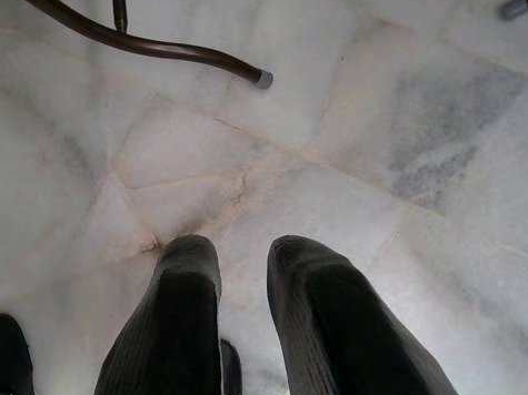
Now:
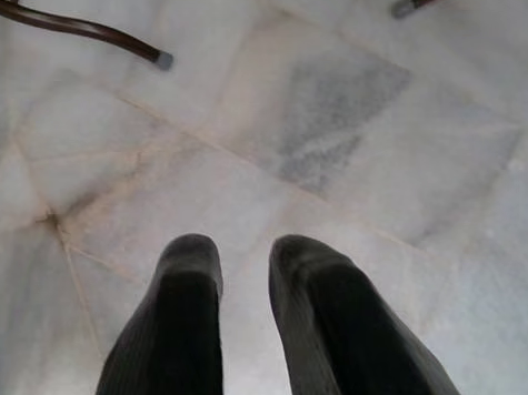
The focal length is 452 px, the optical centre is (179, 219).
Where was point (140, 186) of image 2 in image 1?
[247, 210]
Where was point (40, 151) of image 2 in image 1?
[141, 178]
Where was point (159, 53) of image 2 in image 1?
[259, 72]
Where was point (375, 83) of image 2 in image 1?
[487, 90]
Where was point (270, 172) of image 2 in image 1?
[382, 189]
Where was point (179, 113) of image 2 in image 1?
[281, 133]
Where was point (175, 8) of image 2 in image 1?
[267, 25]
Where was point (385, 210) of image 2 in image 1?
[509, 223]
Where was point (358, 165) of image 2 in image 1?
[476, 177]
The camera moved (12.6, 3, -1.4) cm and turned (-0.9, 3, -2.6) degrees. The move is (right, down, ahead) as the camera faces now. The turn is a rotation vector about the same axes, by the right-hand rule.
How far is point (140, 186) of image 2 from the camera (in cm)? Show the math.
In image 1: (247, 210)
Lens distortion: small
Without the rotation = (247, 210) rotated by (0.9, -3, 2.6) degrees = (223, 206)
Shift in x = 223 − 140 = 83 px
Pixels from centre = 223 − 179 = 44 px
Depth = (focal length × move right − pixels from centre × move ahead) / shift = (452 × 12.6 − 44 × (-1.4)) / 83 = (5695.2 − (-61.6)) / 83 = 5756.8 / 83 = 69.4 cm
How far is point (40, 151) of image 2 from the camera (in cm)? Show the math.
In image 1: (141, 178)
Lens distortion: small
Without the rotation = (141, 178) rotated by (0.9, -3, 2.6) degrees = (119, 168)
Shift in x = 119 − 40 = 79 px
Pixels from centre = 119 − 179 = -60 px
Depth = (focal length × move right − pixels from centre × move ahead) / shift = (452 × 12.6 − (-60) × (-1.4)) / 79 = (5695.2 − 84) / 79 = 5611.2 / 79 = 71.0 cm
